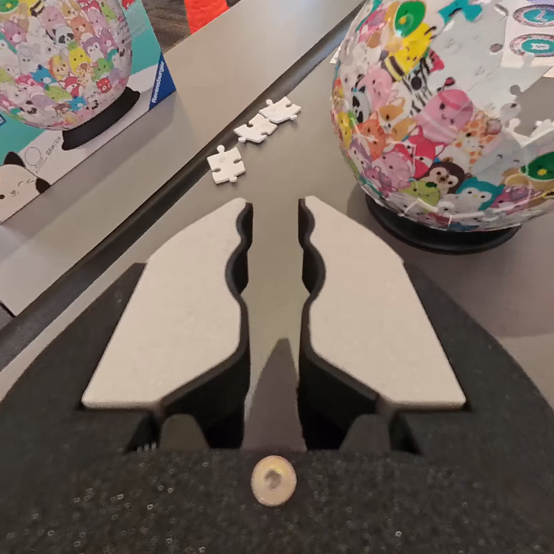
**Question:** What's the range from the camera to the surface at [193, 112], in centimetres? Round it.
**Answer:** About 31 centimetres.

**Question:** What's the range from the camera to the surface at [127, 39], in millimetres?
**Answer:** About 272 millimetres.

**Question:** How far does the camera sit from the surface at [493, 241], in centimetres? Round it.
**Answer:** About 19 centimetres.

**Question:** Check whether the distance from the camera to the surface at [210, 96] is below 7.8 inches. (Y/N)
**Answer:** N.

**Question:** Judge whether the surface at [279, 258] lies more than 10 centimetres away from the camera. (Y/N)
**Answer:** Y.

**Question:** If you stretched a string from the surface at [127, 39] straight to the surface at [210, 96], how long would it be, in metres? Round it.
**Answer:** About 0.08 metres.

